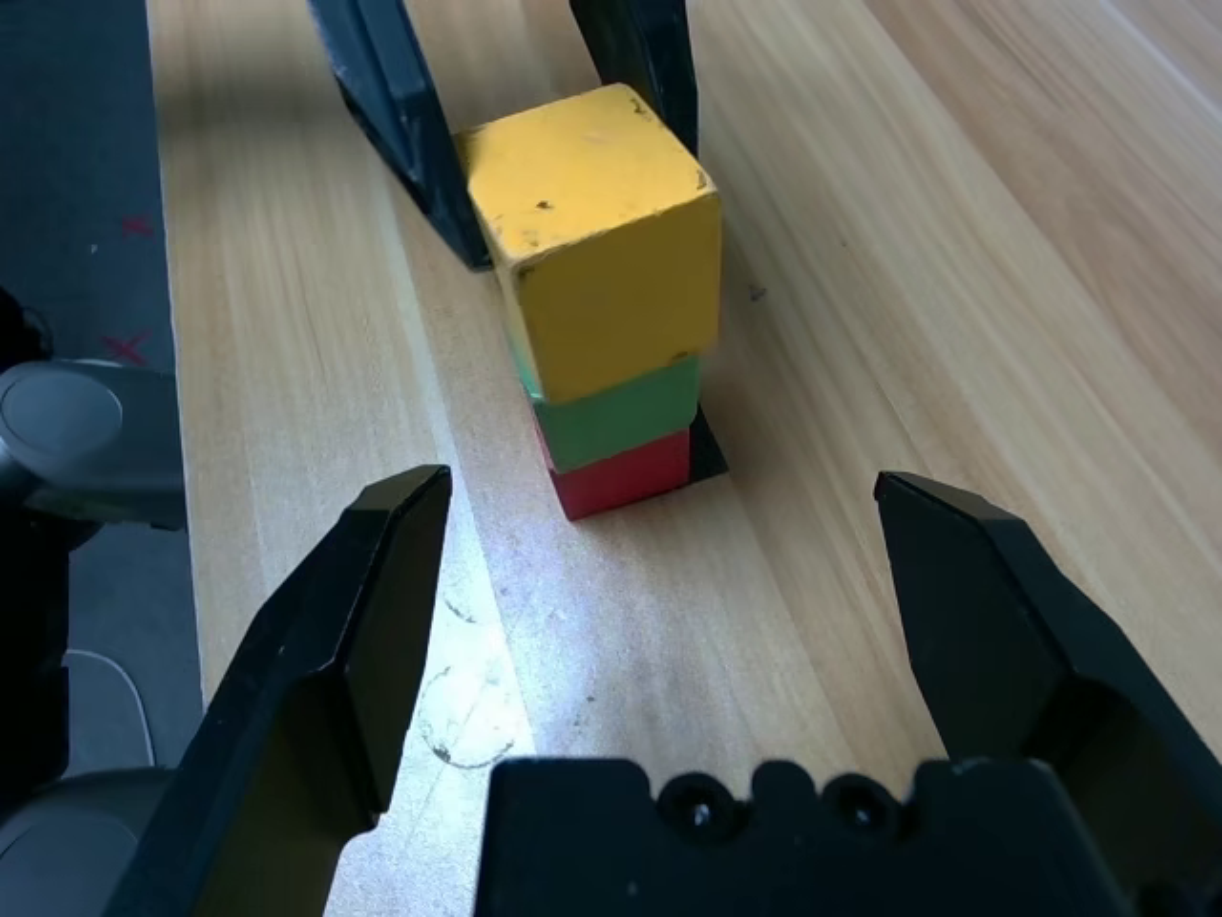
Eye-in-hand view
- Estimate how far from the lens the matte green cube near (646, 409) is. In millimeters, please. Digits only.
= 184
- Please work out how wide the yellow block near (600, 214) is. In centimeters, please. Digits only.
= 4.0
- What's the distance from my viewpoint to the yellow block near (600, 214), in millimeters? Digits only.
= 128
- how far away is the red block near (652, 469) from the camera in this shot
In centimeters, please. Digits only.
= 21.8
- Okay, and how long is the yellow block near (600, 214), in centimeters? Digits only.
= 5.6
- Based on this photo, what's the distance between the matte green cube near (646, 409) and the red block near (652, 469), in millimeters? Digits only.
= 38
